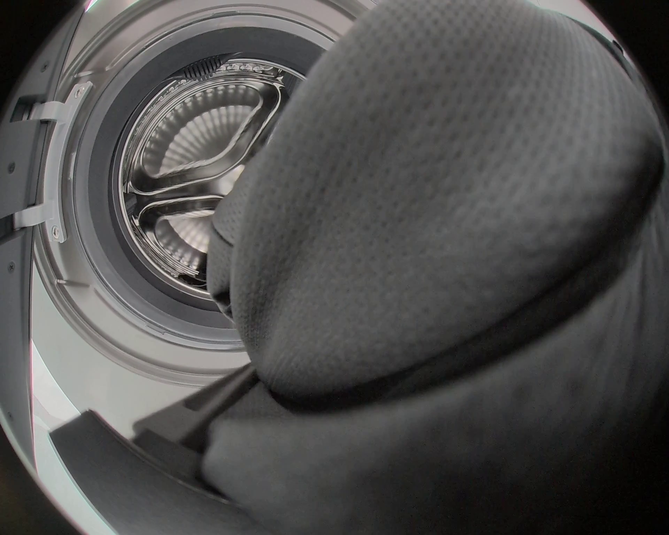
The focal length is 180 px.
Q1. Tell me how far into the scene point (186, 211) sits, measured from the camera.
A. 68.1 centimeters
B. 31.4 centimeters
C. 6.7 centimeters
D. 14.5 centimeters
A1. B

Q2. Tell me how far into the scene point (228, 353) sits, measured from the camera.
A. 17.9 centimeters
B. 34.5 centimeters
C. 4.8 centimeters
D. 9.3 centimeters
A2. A

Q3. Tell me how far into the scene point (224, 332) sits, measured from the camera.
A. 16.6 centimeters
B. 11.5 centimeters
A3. A

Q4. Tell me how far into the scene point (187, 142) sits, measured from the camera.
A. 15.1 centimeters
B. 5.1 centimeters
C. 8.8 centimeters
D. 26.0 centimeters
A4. D

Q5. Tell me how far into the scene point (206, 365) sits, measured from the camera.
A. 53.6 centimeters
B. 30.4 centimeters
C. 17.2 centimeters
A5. C

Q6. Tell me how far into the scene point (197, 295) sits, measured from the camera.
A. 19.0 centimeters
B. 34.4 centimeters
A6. A

